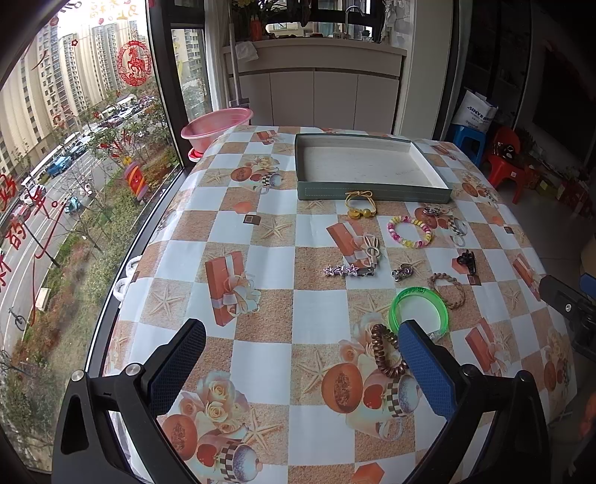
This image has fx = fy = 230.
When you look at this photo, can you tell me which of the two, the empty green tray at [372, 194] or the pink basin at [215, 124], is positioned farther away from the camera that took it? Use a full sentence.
Of the empty green tray at [372, 194] and the pink basin at [215, 124], the one sitting further away is the pink basin.
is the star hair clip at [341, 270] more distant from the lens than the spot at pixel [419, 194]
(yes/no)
No
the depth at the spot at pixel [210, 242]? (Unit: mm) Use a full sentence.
From the viewpoint of this photo, the spot at pixel [210, 242] is 303 millimetres away.
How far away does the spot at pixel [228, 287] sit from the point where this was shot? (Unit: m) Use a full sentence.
Looking through the camera, the spot at pixel [228, 287] is about 0.264 metres away.
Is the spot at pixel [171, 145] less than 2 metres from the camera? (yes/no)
Yes
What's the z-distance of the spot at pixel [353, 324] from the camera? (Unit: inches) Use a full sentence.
The camera is separated from the spot at pixel [353, 324] by 9.4 inches.
